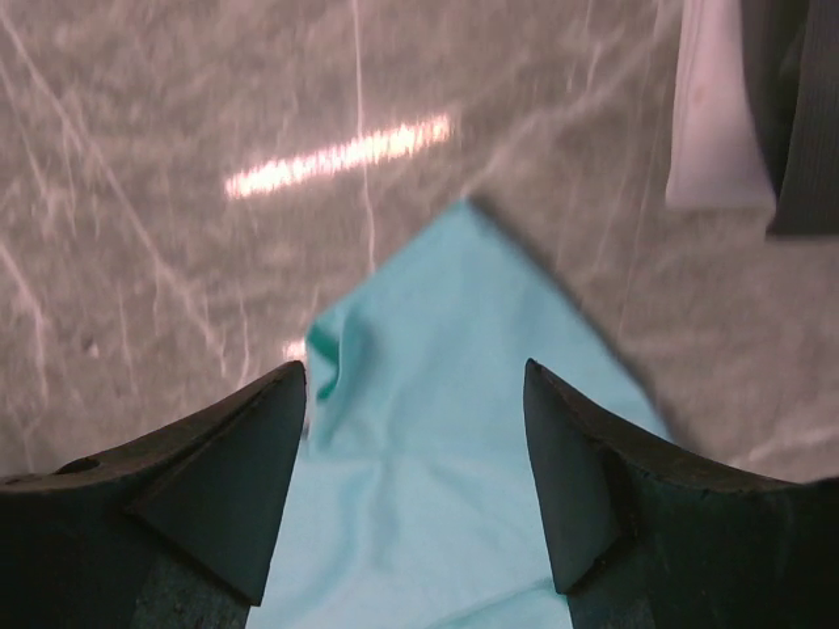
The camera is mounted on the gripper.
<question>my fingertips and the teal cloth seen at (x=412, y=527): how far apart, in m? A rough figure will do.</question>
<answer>about 0.20 meters</answer>
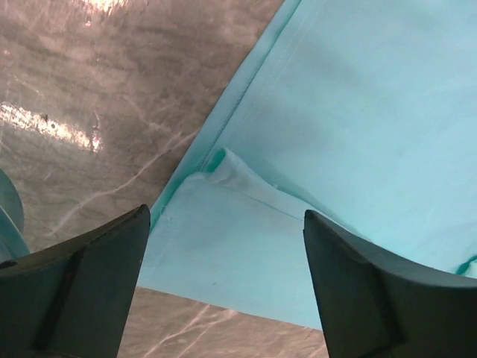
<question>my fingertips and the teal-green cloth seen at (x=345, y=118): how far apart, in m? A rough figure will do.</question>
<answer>about 0.13 meters</answer>
